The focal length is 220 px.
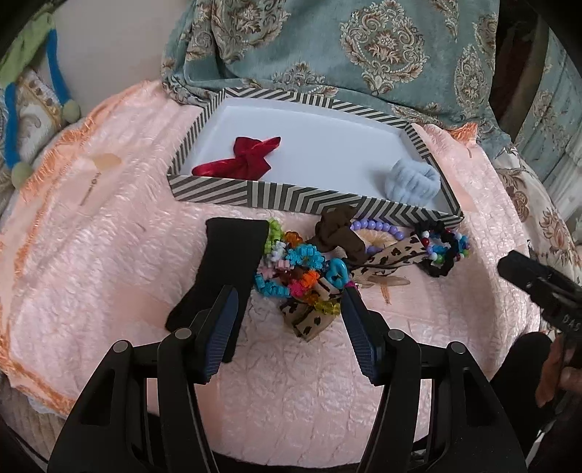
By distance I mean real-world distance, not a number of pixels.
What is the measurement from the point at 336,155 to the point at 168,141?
22.1cm

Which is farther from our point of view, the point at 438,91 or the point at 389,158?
the point at 438,91

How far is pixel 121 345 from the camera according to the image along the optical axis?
0.06m

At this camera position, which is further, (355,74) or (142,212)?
(355,74)

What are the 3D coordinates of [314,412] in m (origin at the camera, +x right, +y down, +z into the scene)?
(0.019, 0.126, 0.126)

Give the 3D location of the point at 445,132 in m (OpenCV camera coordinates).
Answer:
(0.353, -0.237, 0.370)

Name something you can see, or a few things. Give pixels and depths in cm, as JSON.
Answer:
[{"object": "red velvet bow", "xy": [242, 160], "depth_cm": 21.6}, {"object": "brown scrunchie", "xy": [338, 233], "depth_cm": 16.4}, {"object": "black headband", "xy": [226, 262], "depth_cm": 15.1}, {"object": "pink quilt", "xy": [109, 255], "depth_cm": 14.7}, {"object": "leopard-print bow", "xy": [397, 255], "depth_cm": 16.4}, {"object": "pale blue fluffy scrunchie", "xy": [413, 180], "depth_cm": 21.5}]

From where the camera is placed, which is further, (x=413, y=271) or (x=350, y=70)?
(x=350, y=70)

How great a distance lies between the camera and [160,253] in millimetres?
172

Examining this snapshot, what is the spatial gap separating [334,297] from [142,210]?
19.0cm

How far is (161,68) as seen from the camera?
0.968ft

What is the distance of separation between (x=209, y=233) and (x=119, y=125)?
0.33 m

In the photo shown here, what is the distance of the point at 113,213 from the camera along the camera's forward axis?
162 mm

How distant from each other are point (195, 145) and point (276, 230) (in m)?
0.15

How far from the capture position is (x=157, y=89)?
331 millimetres

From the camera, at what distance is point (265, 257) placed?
0.17 metres

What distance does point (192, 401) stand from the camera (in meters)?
0.05

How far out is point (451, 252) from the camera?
196mm
